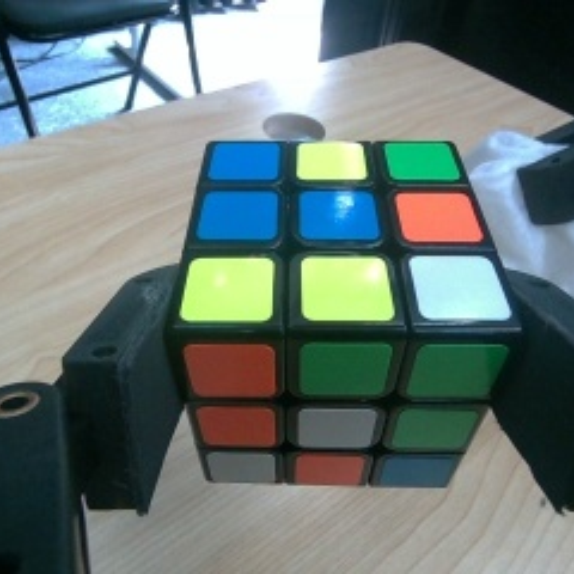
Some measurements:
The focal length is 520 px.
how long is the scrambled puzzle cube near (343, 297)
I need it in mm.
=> 69 millimetres.
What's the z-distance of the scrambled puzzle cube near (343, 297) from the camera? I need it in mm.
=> The camera is 76 millimetres from the scrambled puzzle cube near (343, 297).
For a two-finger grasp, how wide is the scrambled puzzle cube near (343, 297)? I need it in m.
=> 0.049 metres, roughly.
